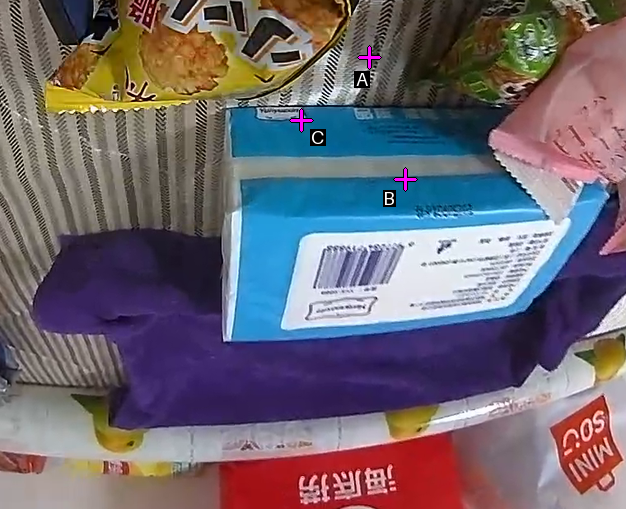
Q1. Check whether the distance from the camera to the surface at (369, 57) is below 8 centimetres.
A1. No.

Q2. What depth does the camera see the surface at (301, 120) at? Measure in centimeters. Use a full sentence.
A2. By my estimate, the surface at (301, 120) is 18.3 centimetres from the camera.

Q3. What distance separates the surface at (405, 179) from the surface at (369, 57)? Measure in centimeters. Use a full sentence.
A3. The direct distance between the surface at (405, 179) and the surface at (369, 57) works out to 4.7 centimetres.

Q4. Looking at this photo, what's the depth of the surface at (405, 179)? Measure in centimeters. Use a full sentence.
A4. The distance between the lens and the surface at (405, 179) is 17.5 centimetres.

